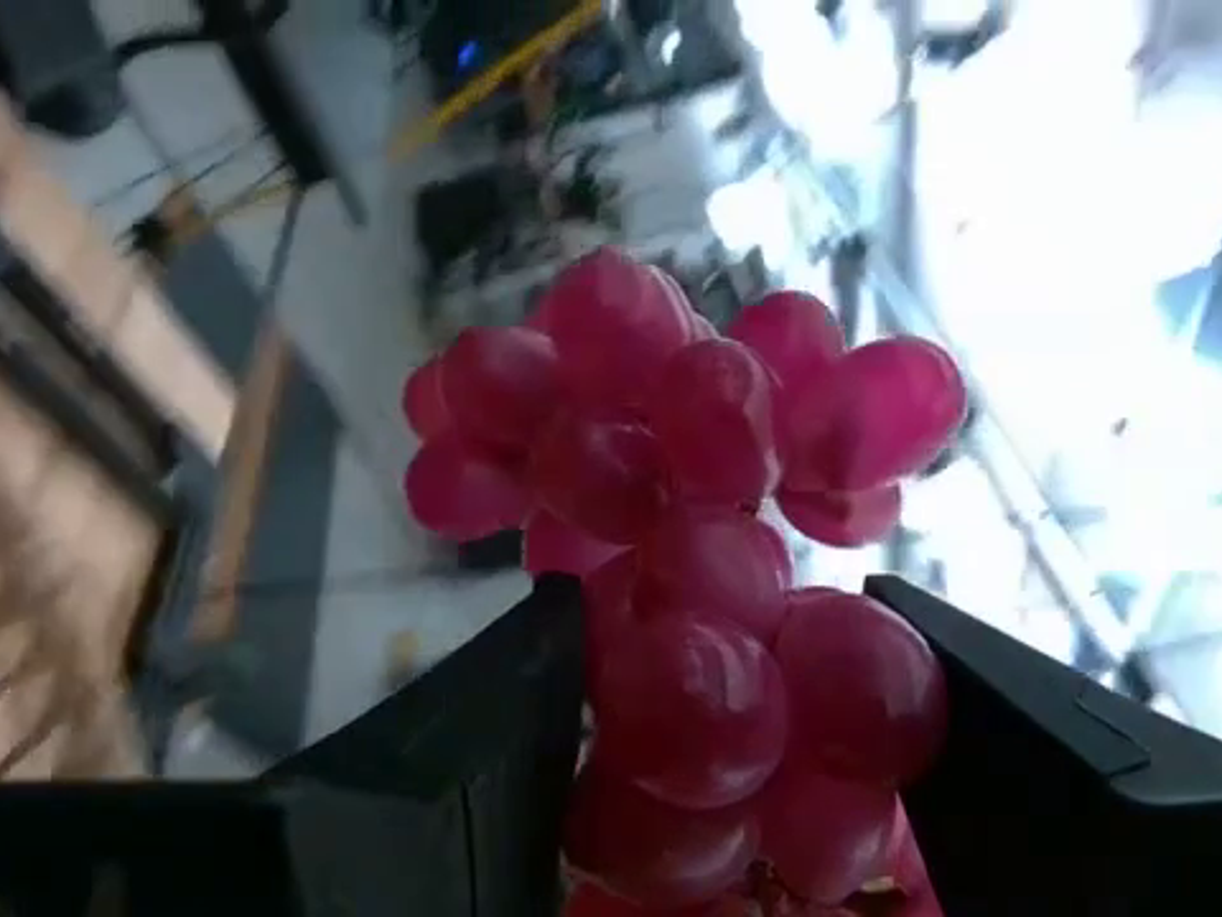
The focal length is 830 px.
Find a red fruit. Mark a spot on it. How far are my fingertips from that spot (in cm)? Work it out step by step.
Where the fingertips would meet: pixel (736, 604), depth ≈ 10.9 cm
Red fruit: pixel (861, 671), depth ≈ 8.2 cm
Ahead = object depth − fingertip depth = 8.2 − 10.9 = -2.7 cm
Right of the fingertips ≈ 1.0 cm
Down from the fingertips ≈ 0.2 cm
Distance = √(ahead² + right² + down²) = √((-2.7)² + 1.0² + 0.2²) = 2.9 cm
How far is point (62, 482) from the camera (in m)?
0.509
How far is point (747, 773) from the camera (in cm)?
7.8
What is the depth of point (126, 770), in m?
0.278
